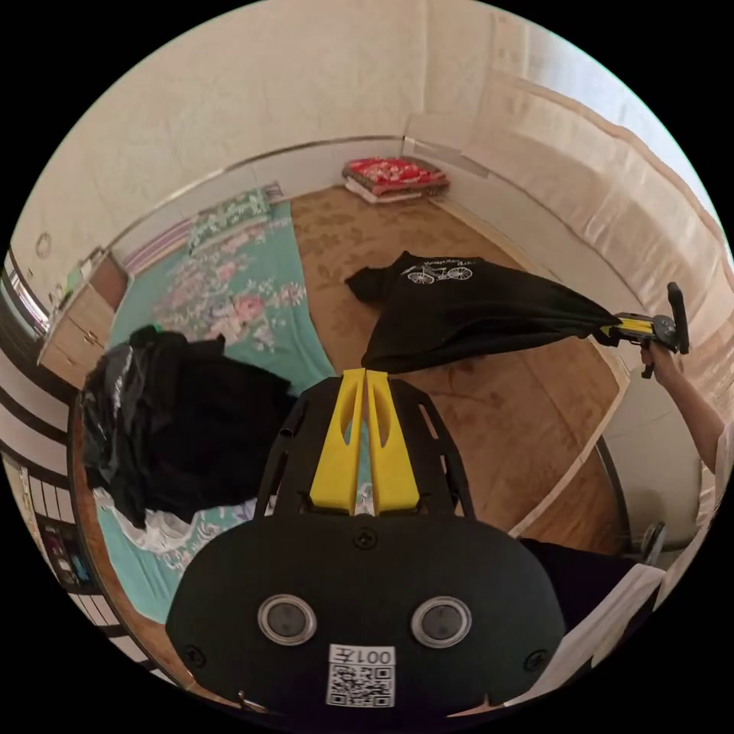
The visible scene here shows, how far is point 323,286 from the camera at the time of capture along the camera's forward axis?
0.641m

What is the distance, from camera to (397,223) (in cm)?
81.3

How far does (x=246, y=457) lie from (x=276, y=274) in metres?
0.605

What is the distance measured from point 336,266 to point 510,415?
0.696 m

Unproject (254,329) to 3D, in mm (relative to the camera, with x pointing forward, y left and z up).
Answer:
(560, 340, 121)

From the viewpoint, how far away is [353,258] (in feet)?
2.307

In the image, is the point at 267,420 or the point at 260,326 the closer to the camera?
the point at 267,420

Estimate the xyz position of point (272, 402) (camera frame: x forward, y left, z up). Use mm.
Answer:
(400, 199, -61)

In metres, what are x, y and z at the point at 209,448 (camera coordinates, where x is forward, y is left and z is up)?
(0.354, 0.337, -0.158)

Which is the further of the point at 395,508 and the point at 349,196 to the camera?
the point at 349,196

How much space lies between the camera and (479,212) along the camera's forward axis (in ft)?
2.801

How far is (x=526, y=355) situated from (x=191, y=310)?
44.78 inches

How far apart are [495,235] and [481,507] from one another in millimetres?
1088

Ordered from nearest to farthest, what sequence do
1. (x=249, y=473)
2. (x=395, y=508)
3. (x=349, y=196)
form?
(x=395, y=508) < (x=249, y=473) < (x=349, y=196)

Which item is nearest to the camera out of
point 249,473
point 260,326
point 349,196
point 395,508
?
point 395,508

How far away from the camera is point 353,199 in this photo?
0.950 metres

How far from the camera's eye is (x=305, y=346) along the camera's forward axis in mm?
531

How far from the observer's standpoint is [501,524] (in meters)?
0.350

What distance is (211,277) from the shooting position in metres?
0.692

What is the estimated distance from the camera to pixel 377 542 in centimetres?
4.6

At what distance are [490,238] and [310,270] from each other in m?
0.808

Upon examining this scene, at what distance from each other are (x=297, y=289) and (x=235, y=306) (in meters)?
0.216

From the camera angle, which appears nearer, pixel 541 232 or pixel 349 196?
pixel 541 232
